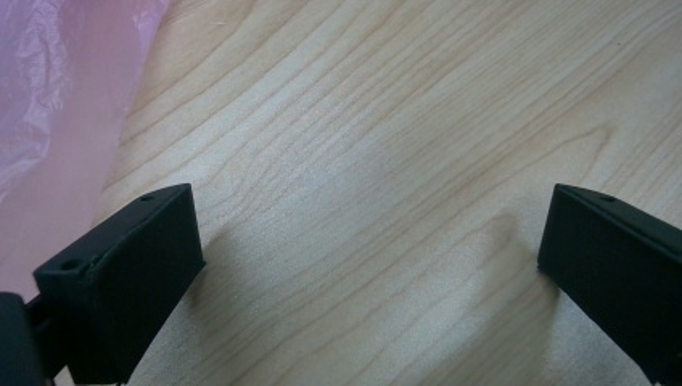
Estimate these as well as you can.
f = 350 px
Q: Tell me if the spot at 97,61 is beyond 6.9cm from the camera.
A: Yes
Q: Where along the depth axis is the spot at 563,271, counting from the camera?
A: Approximately 7.9cm
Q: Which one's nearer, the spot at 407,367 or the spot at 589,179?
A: The spot at 407,367
